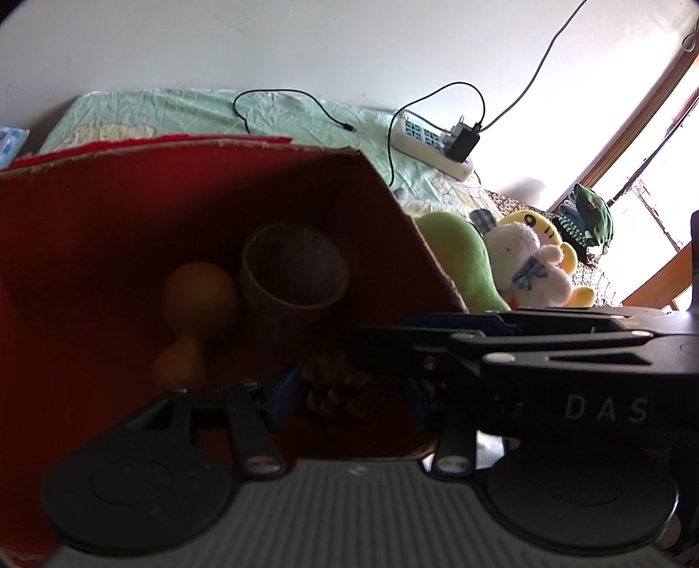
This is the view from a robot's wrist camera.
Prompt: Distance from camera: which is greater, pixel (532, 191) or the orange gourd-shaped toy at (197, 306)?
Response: pixel (532, 191)

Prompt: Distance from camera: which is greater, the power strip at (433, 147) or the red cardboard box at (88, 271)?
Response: power strip

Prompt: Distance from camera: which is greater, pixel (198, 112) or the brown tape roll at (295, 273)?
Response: pixel (198, 112)

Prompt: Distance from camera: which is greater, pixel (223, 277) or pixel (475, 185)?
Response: pixel (475, 185)

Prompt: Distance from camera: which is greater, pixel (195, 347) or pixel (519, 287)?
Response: pixel (519, 287)

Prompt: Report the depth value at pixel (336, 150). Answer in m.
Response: 0.215

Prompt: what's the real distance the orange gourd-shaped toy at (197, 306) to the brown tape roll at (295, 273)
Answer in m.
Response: 0.106

